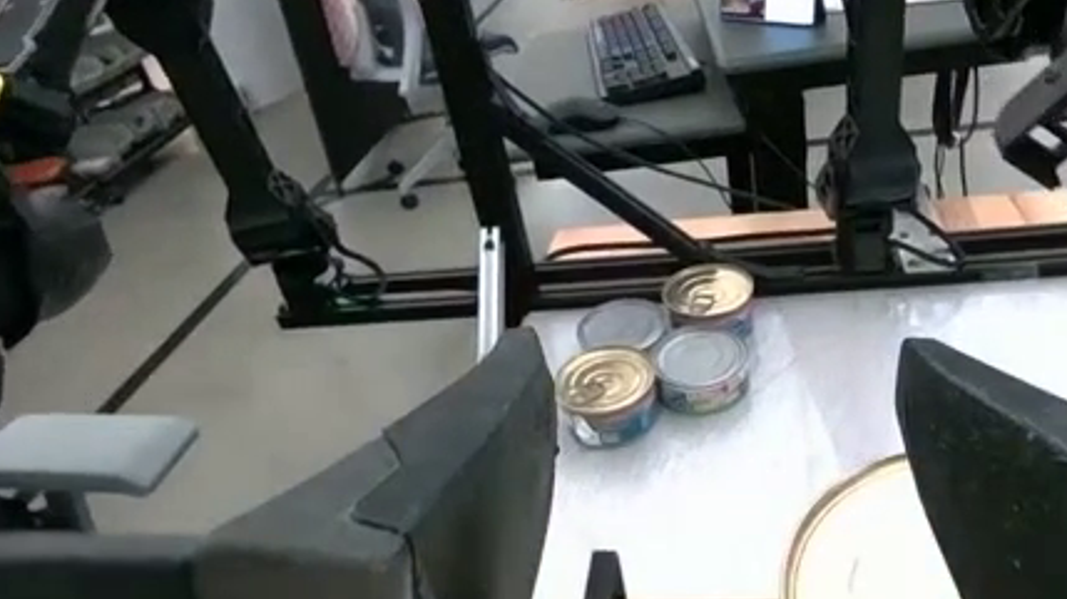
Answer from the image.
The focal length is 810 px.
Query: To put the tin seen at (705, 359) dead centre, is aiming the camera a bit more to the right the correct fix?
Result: yes
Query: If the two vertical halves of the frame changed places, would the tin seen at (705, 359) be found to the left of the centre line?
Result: yes
